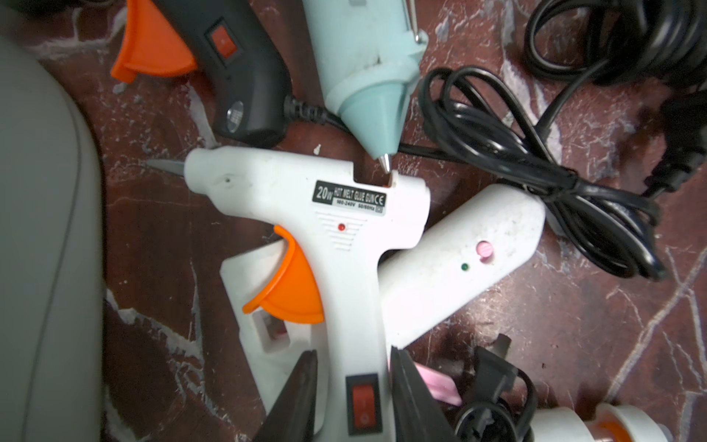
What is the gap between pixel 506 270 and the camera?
109mm

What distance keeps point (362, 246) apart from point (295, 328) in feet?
0.14

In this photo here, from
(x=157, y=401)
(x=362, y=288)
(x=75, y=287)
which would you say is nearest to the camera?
(x=362, y=288)

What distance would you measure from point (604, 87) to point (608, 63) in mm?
23

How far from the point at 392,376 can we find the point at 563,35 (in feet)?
0.56

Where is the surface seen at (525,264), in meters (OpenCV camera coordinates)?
(0.093, 0.023, 0.133)

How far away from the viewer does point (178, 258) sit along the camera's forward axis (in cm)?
14.4

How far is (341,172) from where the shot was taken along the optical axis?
3.92 inches

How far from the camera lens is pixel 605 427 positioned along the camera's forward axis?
0.13 meters

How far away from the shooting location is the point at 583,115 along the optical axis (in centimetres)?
12.6

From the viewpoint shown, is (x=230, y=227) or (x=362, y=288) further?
(x=230, y=227)

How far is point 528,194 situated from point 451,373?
99 mm

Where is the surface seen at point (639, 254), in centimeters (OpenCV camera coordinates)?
(11.4, 1.3, 9.8)

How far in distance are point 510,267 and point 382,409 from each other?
0.08 metres

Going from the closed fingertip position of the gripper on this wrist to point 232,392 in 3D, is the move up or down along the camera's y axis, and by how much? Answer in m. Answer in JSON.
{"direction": "down", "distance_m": 0.047}

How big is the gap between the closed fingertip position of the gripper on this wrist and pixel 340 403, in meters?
0.02

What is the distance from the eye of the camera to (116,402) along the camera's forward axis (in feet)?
0.50

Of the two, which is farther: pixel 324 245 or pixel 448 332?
pixel 448 332

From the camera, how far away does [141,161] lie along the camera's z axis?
14.2 centimetres

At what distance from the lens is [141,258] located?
146mm

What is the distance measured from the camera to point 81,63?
0.14 meters

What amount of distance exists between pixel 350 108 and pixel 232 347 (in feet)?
0.46

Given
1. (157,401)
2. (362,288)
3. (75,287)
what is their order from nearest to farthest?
(362,288) < (75,287) < (157,401)

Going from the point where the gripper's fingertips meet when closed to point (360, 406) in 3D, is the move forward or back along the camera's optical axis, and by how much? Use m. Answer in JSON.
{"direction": "back", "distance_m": 0.017}

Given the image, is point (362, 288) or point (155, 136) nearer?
point (362, 288)

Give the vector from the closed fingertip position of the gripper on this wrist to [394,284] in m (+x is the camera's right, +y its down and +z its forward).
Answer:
(0.018, -0.024, 0.014)

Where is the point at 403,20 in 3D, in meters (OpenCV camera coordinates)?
(0.018, -0.068, 0.091)
